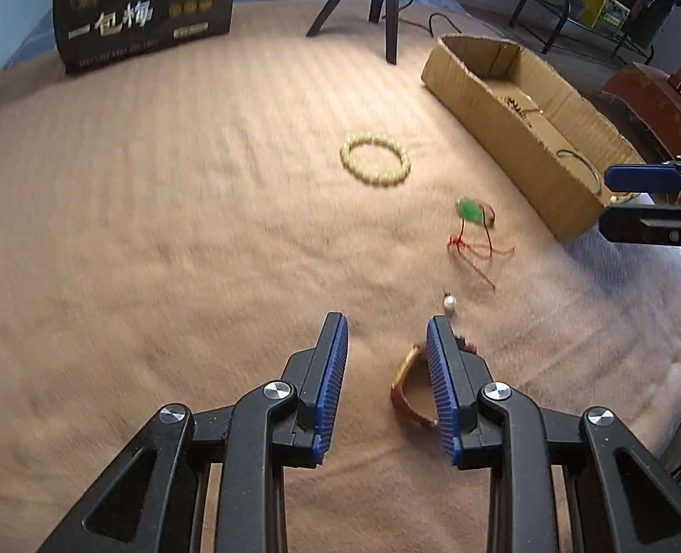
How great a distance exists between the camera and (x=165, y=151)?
0.840ft

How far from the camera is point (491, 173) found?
300 mm

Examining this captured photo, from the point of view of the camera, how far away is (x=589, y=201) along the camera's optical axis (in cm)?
22.5

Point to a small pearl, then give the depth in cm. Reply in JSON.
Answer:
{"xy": [449, 301], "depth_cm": 22.9}

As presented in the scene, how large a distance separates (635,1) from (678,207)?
2652 mm

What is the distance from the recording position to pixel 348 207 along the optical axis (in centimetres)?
25.7

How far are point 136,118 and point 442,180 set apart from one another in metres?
0.296

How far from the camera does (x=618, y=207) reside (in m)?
0.117

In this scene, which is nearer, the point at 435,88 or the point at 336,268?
the point at 336,268

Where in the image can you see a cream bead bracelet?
(376, 160)

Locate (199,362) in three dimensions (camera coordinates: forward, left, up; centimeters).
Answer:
(19.1, 8.4, -5.2)

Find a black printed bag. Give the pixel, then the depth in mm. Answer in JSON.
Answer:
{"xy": [142, 6], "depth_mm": 268}

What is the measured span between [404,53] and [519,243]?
0.313 m

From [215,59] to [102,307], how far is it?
0.300m

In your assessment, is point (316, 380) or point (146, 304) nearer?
point (316, 380)

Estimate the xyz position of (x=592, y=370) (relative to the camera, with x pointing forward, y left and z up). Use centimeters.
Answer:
(22.1, -19.8, -8.3)

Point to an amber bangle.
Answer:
(411, 392)

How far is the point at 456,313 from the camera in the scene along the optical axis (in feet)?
0.755

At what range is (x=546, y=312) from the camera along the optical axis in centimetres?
23.9

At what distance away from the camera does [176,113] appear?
0.279 m

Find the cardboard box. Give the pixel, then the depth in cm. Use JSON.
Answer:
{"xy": [502, 128], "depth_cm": 27.5}

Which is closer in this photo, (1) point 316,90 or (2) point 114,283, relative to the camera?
(2) point 114,283

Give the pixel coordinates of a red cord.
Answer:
[458,242]
